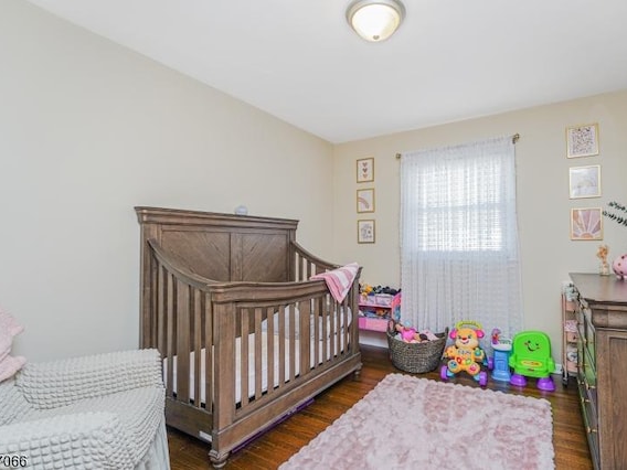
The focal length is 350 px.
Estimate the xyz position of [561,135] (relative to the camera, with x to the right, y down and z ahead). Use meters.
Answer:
(2.13, -0.86, 2.92)

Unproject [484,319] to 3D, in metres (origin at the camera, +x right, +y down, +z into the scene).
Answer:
(1.58, 0.78, 3.17)

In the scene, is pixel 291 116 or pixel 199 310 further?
pixel 291 116

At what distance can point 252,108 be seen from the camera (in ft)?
10.1

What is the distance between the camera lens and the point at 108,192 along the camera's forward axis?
207 centimetres

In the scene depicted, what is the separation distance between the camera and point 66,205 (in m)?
1.89

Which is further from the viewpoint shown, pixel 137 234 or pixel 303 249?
pixel 303 249

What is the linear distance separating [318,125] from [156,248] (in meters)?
2.15

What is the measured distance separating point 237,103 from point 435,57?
1595 millimetres

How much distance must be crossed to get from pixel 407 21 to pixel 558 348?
2858 mm

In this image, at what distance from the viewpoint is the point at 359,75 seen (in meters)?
2.49

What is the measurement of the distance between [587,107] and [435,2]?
2.00 meters

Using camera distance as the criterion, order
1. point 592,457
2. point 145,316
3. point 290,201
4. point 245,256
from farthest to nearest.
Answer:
point 290,201 > point 245,256 > point 145,316 > point 592,457

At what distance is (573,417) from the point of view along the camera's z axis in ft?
7.09

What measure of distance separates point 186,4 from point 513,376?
3396 millimetres

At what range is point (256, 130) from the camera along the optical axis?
123 inches

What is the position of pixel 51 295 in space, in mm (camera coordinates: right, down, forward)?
(-1364, 313, 1832)

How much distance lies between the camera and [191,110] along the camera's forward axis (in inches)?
100

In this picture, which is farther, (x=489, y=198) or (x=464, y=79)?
(x=489, y=198)

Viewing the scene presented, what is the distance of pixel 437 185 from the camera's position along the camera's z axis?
344 centimetres

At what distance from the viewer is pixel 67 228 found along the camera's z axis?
190 cm

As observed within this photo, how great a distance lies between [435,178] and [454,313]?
1.35 metres

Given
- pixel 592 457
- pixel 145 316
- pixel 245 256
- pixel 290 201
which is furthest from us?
pixel 290 201
